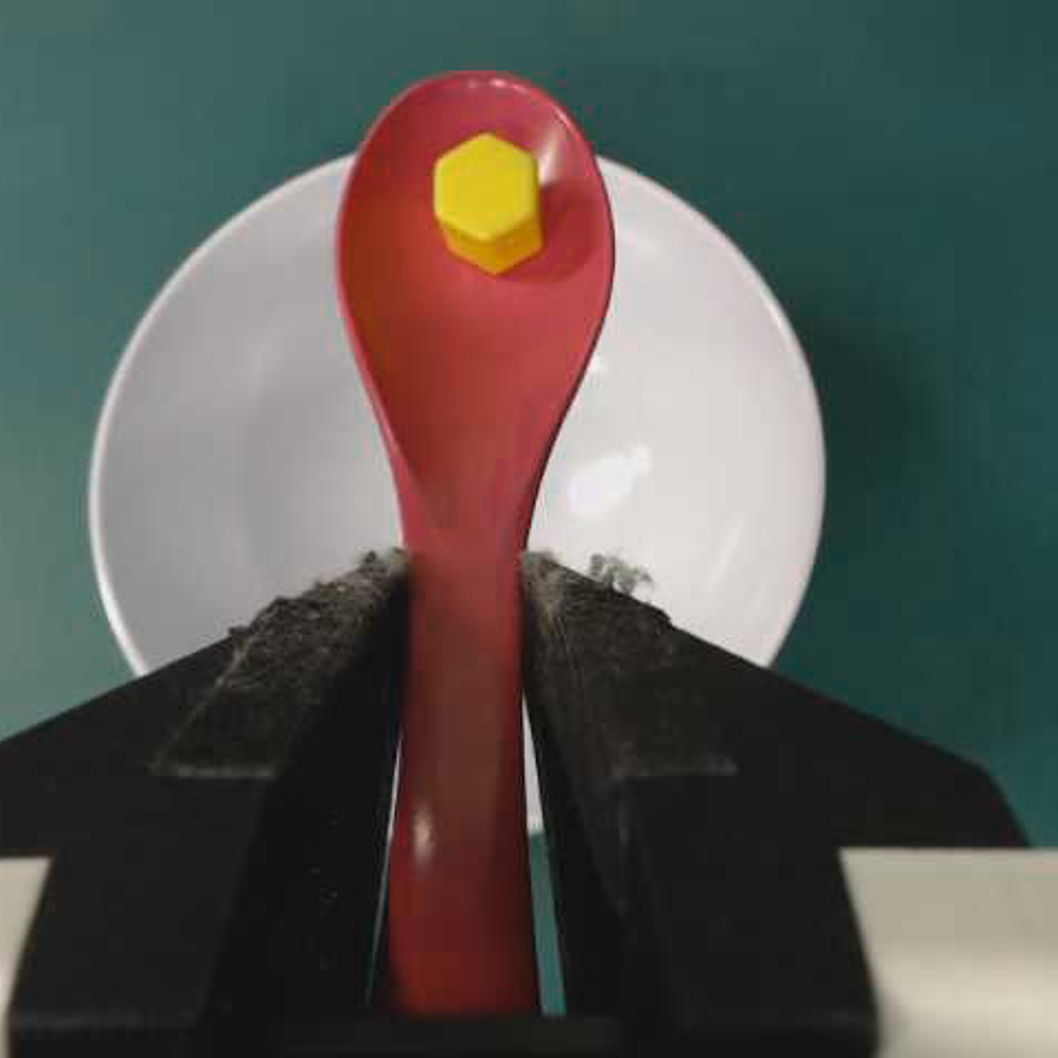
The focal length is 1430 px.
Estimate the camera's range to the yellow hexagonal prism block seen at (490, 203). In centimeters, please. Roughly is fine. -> 18 cm
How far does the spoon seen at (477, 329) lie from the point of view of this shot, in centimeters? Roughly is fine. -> 18 cm
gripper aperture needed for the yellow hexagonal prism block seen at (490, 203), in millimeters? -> 13 mm
